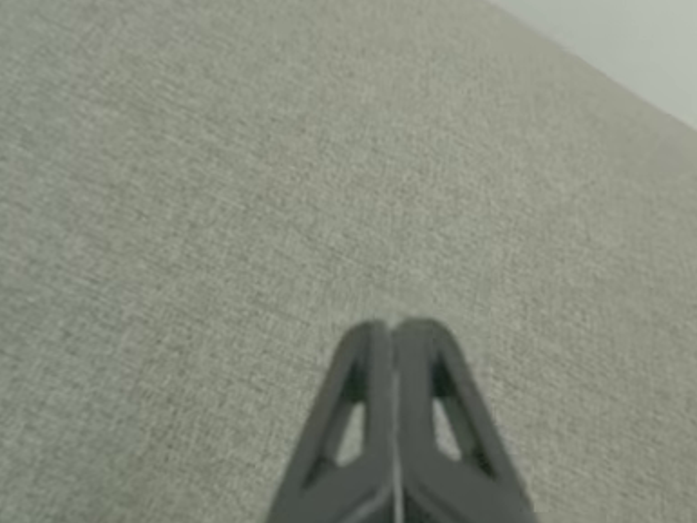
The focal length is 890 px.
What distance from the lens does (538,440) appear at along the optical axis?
0.224 meters

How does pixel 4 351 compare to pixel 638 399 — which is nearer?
pixel 4 351

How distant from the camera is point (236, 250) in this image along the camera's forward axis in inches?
8.59

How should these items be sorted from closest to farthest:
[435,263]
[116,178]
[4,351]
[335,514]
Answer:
[335,514] → [4,351] → [116,178] → [435,263]

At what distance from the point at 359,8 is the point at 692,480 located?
20.6 cm

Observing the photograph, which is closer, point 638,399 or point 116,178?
point 116,178

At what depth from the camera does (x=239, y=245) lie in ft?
0.720

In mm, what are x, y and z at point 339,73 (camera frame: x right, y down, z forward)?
(-2, -62, 295)

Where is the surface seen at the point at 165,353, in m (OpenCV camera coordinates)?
(-0.039, 0.020, 0.191)

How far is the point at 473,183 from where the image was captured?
288mm

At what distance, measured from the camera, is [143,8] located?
26.8 centimetres

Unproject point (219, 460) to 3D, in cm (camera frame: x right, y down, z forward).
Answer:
(-2.6, 4.1, 18.1)

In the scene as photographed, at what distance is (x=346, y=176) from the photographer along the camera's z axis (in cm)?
25.8

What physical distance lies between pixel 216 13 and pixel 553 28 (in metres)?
0.414

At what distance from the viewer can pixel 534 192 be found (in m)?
0.302

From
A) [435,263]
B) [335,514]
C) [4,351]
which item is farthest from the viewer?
[435,263]

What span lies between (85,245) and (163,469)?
55 millimetres

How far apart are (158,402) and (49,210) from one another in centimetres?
5.2

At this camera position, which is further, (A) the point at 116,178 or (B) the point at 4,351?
(A) the point at 116,178

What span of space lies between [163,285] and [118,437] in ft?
0.130

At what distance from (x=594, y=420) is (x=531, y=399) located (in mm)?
21

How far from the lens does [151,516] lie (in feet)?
0.553

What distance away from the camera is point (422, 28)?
35.8cm
